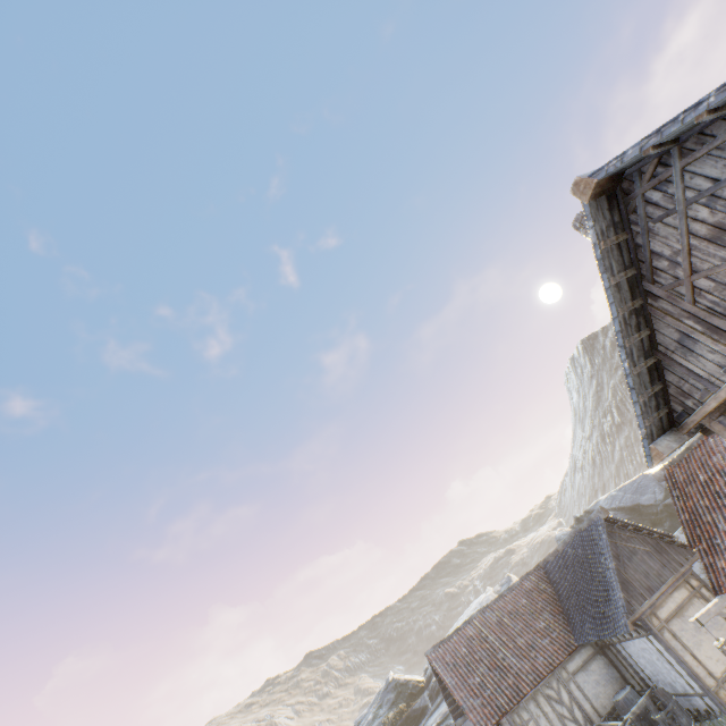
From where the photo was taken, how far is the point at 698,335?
523 centimetres

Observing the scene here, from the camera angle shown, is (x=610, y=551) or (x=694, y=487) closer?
(x=694, y=487)

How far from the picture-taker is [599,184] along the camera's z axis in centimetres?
510

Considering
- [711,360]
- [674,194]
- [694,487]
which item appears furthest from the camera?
[694,487]

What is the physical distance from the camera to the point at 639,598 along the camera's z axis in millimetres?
13141

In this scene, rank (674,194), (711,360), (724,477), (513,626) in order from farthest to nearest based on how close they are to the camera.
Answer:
(513,626) → (724,477) → (711,360) → (674,194)

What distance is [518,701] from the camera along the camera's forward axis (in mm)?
14266

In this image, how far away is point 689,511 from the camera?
11070 mm

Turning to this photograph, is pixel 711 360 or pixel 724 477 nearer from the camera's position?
pixel 711 360

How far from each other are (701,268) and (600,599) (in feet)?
47.8

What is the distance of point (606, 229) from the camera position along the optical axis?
5.39 m

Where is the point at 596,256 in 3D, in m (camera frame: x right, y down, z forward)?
(3.49, -1.59, 5.44)

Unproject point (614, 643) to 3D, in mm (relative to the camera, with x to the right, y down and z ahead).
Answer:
(10080, 11263, 14562)

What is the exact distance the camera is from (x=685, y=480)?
448 inches

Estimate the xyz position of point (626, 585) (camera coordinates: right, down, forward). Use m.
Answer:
(9.75, 8.24, 13.41)

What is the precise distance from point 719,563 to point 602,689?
901 cm

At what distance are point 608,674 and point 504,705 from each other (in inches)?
180

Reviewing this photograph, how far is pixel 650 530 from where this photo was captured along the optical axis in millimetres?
14312

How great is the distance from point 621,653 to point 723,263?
1707 cm

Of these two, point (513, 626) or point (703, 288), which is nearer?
point (703, 288)

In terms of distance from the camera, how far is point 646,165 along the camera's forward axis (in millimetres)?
5012

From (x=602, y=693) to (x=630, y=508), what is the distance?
19256 millimetres

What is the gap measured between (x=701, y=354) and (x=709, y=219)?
1911 mm
